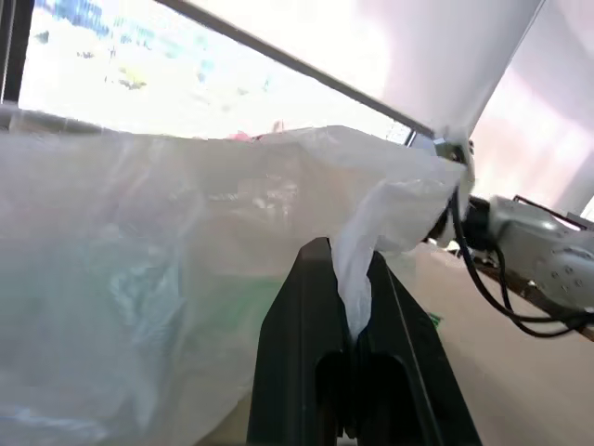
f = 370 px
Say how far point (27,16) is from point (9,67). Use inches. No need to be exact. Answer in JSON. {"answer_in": 3}
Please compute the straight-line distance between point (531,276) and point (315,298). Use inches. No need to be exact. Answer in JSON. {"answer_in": 13}
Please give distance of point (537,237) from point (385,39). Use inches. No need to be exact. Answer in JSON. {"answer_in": 31}
